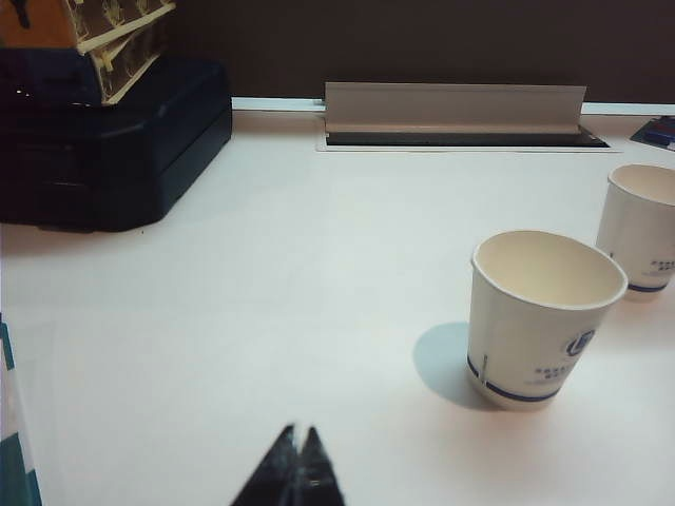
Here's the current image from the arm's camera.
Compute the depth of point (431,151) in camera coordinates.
24 inches
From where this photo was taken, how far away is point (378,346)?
12 inches
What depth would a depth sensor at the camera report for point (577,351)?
10 inches
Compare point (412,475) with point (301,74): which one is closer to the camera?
point (412,475)
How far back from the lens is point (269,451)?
10 inches
